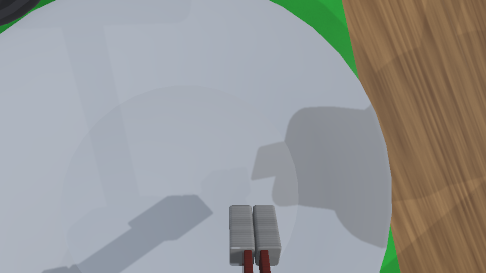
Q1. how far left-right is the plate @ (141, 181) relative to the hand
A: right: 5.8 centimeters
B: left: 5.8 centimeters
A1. B

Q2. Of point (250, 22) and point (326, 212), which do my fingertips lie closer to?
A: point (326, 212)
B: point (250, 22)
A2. A

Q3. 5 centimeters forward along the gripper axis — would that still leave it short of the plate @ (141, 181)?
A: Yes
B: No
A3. B

